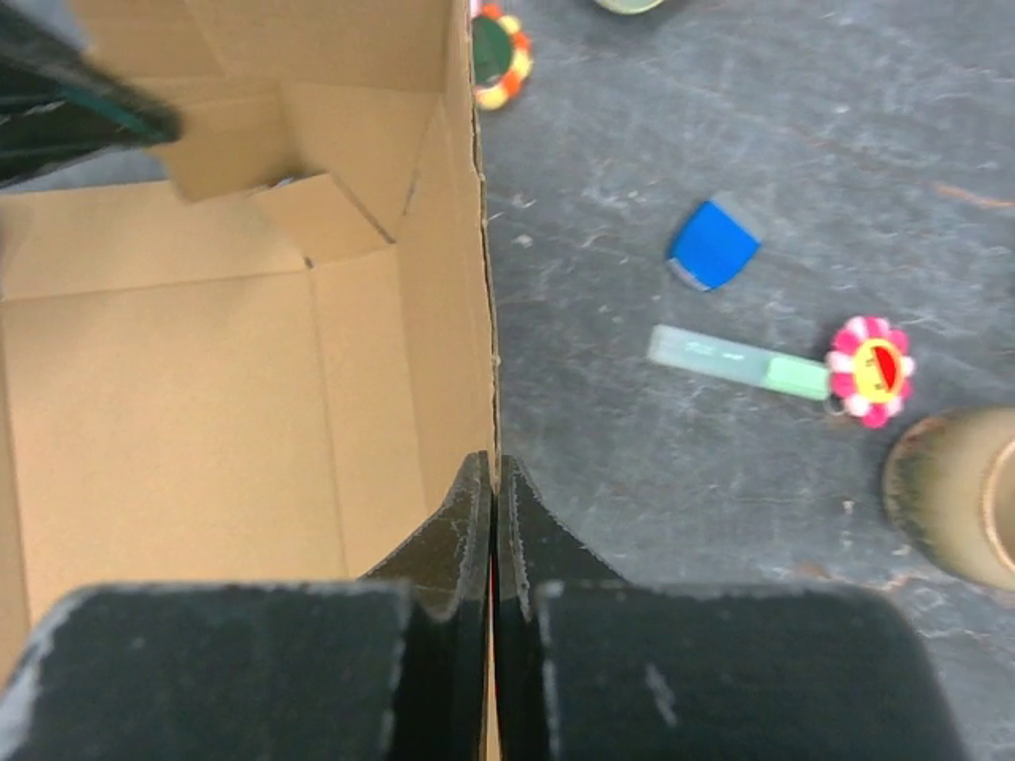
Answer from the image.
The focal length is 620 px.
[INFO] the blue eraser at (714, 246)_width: 5.4 centimeters
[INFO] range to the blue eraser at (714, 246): 37.0 centimeters
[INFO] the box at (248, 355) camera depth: 35.9 centimeters
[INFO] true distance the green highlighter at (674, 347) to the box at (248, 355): 25.2 centimeters
